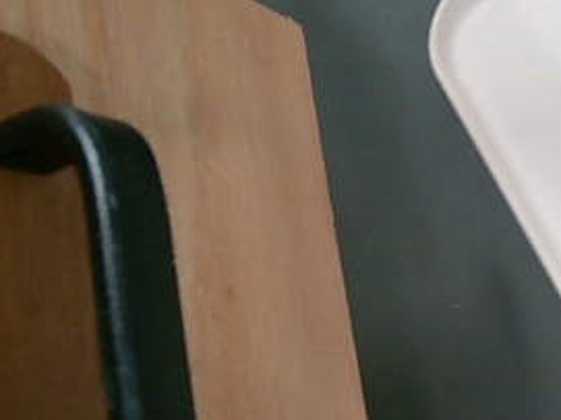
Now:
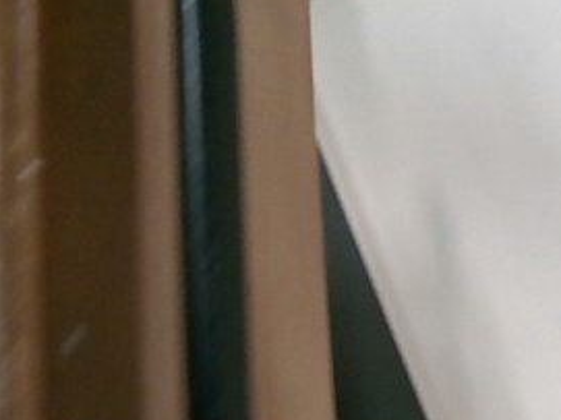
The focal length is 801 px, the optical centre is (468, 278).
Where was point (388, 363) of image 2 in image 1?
out of view
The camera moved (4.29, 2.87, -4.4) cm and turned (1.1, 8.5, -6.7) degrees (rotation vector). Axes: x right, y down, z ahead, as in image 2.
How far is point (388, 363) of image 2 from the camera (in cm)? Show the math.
Same point in image 1: out of view, so can't triangulate
Depth by eye ≈ 40.9 cm
